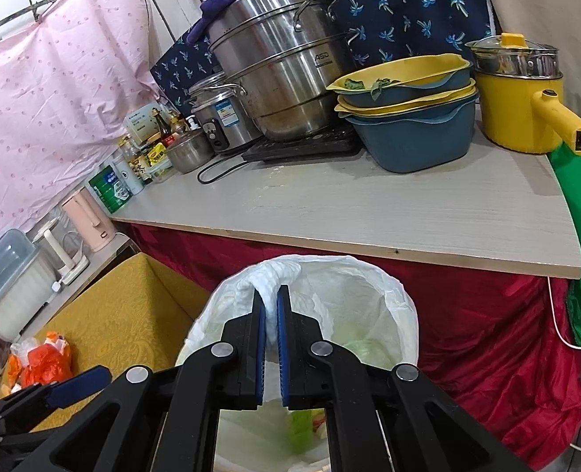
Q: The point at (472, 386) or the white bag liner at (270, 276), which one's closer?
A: The white bag liner at (270, 276), I think.
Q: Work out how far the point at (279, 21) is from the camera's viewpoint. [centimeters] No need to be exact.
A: Around 37 centimeters.
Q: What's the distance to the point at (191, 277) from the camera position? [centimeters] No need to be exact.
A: Depth: 91 centimeters.
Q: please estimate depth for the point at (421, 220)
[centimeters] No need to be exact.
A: 29 centimeters from the camera.
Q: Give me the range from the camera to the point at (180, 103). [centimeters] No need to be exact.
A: I'd estimate 119 centimeters.
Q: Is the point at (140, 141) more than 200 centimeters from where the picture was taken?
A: Nope.
